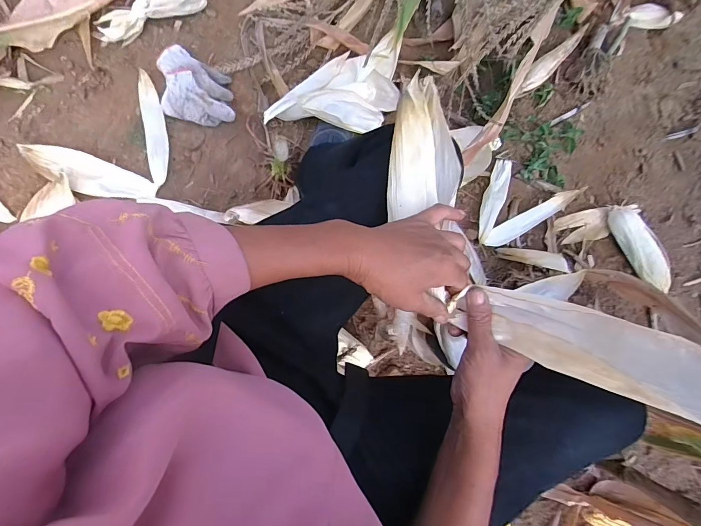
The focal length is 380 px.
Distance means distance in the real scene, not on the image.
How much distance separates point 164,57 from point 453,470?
0.861 meters

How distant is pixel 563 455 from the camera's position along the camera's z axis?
38.4 centimetres

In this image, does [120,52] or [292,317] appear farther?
[120,52]

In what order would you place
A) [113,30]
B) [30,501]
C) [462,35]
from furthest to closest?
1. [462,35]
2. [113,30]
3. [30,501]

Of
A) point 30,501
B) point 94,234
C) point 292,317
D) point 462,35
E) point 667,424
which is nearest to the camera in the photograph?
point 30,501

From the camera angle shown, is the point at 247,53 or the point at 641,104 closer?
the point at 247,53

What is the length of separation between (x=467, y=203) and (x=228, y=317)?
0.694 meters

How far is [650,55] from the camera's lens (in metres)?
0.983

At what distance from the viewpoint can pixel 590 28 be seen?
0.966 meters

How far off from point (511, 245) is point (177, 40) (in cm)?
85.6

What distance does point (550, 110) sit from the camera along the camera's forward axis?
35.92 inches

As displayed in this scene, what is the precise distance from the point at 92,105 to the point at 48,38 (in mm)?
133

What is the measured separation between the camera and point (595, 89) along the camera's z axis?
3.010ft

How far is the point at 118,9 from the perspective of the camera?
0.759 metres

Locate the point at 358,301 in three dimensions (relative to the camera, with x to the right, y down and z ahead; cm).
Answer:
(0.9, 4.6, 45.6)

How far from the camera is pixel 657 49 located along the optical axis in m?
0.988

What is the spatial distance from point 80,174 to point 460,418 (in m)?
0.807

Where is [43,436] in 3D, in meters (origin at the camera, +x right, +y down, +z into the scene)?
(-0.119, 0.068, 0.146)

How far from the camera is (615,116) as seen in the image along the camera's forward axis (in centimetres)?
93.6

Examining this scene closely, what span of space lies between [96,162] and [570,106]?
1.075 metres

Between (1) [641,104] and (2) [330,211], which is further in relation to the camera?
(1) [641,104]

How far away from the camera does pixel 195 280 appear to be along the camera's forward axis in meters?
0.242

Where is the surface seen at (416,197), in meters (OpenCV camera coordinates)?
(0.064, -0.063, 0.362)
